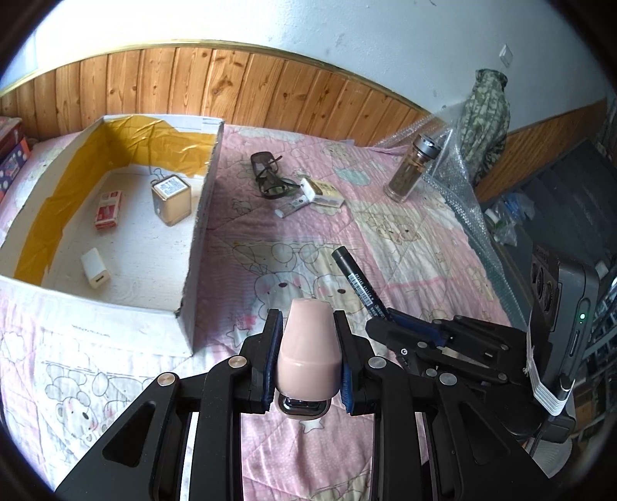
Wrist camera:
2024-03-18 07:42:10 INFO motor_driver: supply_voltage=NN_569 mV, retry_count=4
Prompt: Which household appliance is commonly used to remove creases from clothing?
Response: An iron

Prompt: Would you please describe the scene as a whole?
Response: A pink quilted bedspread with cartoon figures is seen from above, with wooden paneling and a pale wall behind it. An open white box lined partly with brown tape stands on the left and contains a few small items. A black gripper in the foreground holds a pink object, while a marker, a jar and other small articles lie on the bedspread.

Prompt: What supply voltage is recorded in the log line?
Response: NN_569 mV

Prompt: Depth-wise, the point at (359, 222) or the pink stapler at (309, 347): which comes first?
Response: the pink stapler at (309, 347)

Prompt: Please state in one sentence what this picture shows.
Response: The picture shows a black gripper holding a pink object above a patterned bedspread, with an open white box and several small items nearby.

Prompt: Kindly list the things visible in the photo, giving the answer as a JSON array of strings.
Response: ["black gripper", "pink object", "black marker", "white cardboard box", "small red and white box", "small white object", "small tan block-like object", "glass jar with a dark lid", "bubble wrap", "camouflage-patterned fabric", "patterned bedspread", "wooden paneling"]

